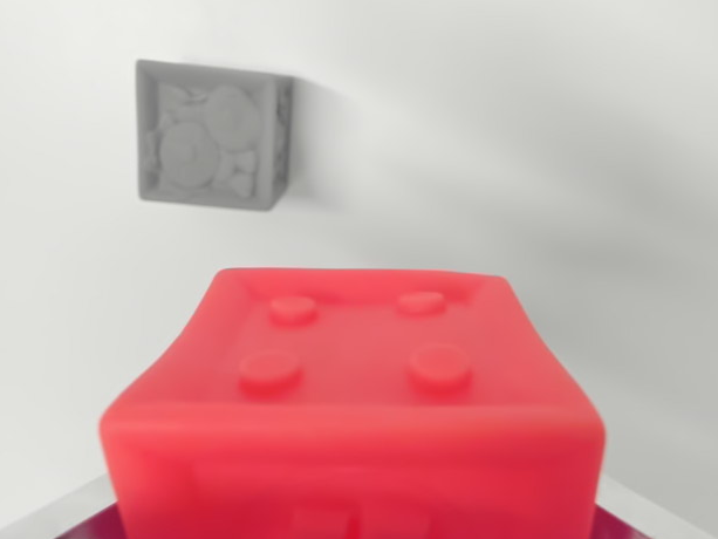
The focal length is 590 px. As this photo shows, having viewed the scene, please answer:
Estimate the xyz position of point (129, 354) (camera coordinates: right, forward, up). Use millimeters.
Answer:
(-122, 319, -45)

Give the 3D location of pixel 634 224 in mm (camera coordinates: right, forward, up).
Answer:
(137, 294, 22)

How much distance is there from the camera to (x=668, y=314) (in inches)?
12.04

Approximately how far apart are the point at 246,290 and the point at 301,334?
0.060 ft

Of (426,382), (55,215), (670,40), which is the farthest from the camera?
(55,215)

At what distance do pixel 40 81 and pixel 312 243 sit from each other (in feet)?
0.479

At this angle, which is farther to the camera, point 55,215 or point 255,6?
point 55,215

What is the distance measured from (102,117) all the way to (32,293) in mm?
99

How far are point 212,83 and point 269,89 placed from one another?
0.022 meters

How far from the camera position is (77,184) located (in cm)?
29.5

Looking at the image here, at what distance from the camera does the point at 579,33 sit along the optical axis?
27.0cm

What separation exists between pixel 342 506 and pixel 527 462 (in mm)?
22

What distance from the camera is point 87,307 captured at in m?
0.312

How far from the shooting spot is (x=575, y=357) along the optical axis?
314mm

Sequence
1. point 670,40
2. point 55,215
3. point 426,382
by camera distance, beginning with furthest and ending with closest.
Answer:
1. point 55,215
2. point 670,40
3. point 426,382

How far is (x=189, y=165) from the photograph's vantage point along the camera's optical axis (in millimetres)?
242

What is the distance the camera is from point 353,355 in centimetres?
7.9

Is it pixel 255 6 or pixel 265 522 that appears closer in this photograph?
pixel 265 522

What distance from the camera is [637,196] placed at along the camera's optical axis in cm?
29.0

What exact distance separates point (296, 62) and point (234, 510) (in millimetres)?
242

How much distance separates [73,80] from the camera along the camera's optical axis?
0.282 m

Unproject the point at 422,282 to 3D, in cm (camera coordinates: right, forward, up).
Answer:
(1.1, 10.0, -0.2)

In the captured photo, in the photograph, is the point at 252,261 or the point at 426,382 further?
the point at 252,261
